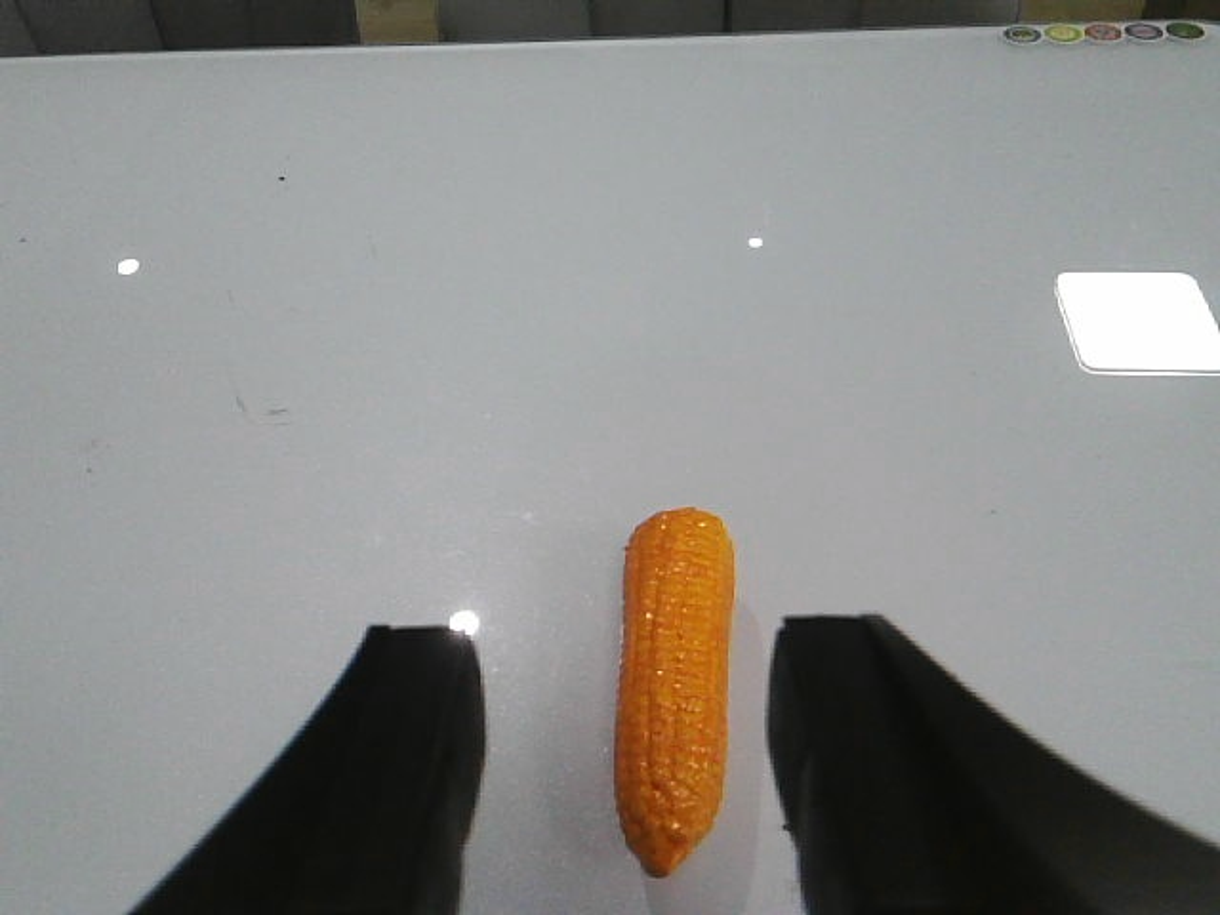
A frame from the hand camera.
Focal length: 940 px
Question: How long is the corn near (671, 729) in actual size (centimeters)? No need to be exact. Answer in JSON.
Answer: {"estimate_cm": 13}

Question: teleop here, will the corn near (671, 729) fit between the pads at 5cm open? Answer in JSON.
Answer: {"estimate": true}

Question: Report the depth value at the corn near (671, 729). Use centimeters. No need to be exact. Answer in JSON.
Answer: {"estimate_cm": 32}

